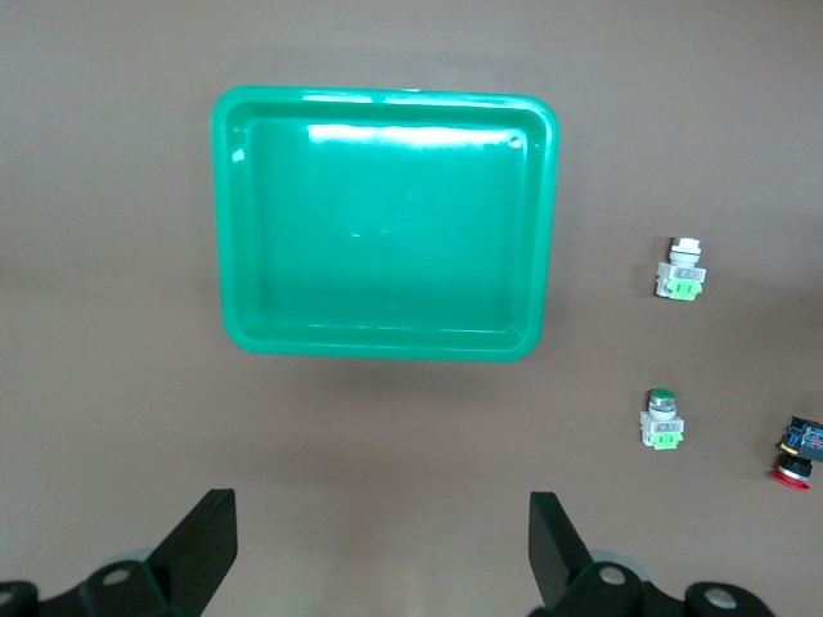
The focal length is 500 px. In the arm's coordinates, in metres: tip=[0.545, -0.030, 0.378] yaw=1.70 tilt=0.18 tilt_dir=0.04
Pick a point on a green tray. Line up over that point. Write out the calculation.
Green tray: pixel (383, 215)
Spot straight below the gripper: (411, 275)
Error right in the image ≈ -0.027 m
Error up in the image ≈ 0.064 m
Image right, in the arm's axes = (cos(yaw), sin(yaw)) = (cos(1.70), sin(1.70)) = (-0.129, 0.992)
Image up, in the arm's axes = (-sin(yaw), cos(yaw)) = (-0.992, -0.129)
Move = error right × image right + error up × image up = -0.027 × (-0.129, 0.992) + 0.064 × (-0.992, -0.129) = (-0.060, -0.035) m
Goal = tip + move = (0.545, -0.030) + (-0.060, -0.035) = (0.485, -0.065) m
Distance to move = √((-0.060)² + (-0.035)²) = 0.069 m
Lined up before moving (within 0.02 m)? 0.069 ≥ 0.02, so no
